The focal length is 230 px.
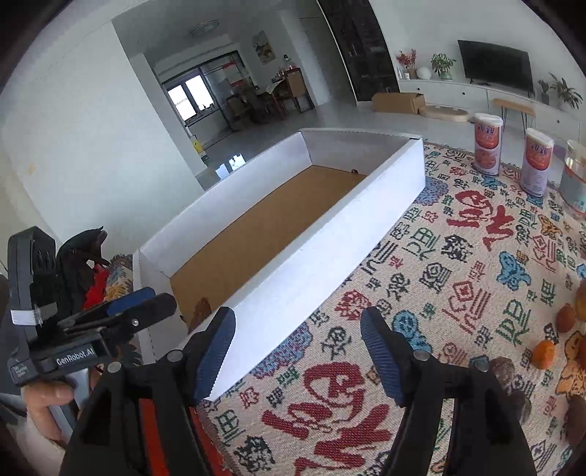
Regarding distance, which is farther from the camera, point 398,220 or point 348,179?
point 348,179

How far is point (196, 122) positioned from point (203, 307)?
5.473 metres

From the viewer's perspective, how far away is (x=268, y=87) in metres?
3.268

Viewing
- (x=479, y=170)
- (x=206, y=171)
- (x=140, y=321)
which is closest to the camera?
(x=140, y=321)

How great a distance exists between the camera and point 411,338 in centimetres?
20.7

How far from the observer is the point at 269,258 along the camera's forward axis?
37.0cm

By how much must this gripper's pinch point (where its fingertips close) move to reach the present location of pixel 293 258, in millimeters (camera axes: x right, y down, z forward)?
(-3, -30, 86)

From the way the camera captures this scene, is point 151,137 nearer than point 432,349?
No

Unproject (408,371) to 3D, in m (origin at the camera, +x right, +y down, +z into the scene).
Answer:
(0.041, 0.044, 0.067)

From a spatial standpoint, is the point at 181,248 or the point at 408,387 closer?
the point at 408,387

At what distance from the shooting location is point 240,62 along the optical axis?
3977 mm

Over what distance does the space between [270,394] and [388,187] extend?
0.296 meters

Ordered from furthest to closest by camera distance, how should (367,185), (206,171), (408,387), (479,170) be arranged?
(206,171) > (479,170) > (367,185) > (408,387)

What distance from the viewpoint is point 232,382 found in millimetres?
235

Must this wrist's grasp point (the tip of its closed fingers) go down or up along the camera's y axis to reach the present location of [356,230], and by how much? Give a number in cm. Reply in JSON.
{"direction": "up", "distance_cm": 6.2}

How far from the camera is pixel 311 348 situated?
24.3 centimetres

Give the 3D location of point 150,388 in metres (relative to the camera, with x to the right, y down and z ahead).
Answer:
(-0.053, 0.050, 0.058)

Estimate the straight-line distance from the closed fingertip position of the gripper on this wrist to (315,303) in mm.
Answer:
147

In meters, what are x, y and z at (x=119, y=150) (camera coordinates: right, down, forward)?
(-1.417, -0.816, 1.257)

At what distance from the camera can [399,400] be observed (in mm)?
62

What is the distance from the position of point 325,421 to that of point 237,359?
0.384 feet

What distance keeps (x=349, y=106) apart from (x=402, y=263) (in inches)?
147.04

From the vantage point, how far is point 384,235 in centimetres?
31.9

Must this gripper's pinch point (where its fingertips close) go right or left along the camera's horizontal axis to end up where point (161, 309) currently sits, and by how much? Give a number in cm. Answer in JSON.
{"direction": "left", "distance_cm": 9.0}

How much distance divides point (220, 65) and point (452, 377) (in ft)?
20.355

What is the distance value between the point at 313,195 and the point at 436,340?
13.88 inches

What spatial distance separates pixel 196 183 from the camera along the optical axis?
188.3cm
